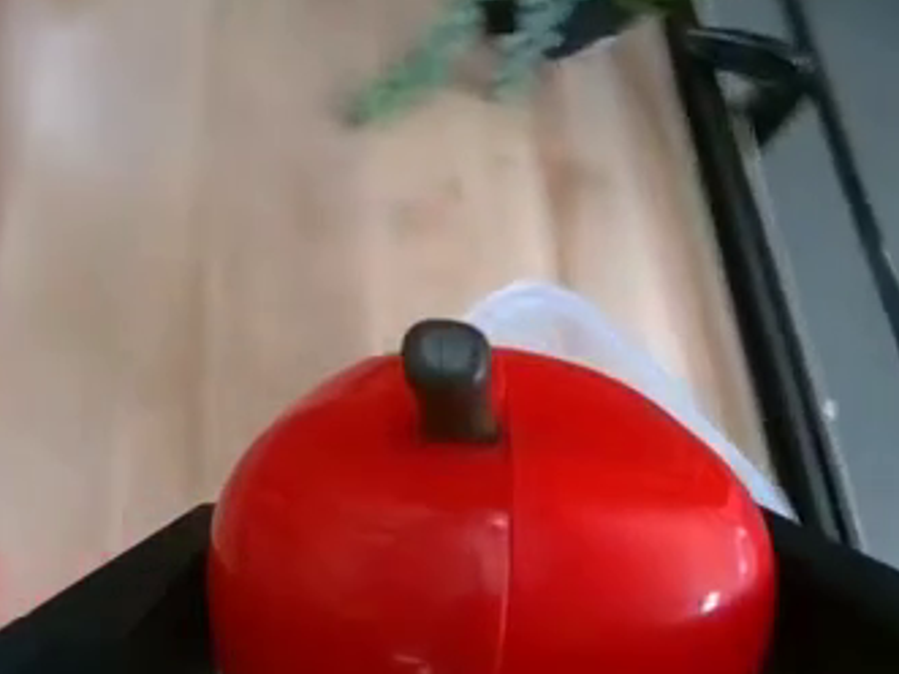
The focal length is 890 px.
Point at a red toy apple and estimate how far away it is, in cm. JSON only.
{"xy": [492, 612], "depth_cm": 7.5}
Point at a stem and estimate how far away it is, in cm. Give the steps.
Pixel: (446, 379)
Opposite edges: (443, 318), (451, 440)
Apparent size = sqrt((451 - 443)^2 + (440 - 318)^2) = 122 px
Actual size ≈ 1.1 cm
Depth = focal length * actual size / apparent size = 890 * 1.1 / 122 = 8.0 cm
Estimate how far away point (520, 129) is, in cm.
42.5
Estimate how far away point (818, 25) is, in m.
2.317
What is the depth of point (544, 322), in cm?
27.7
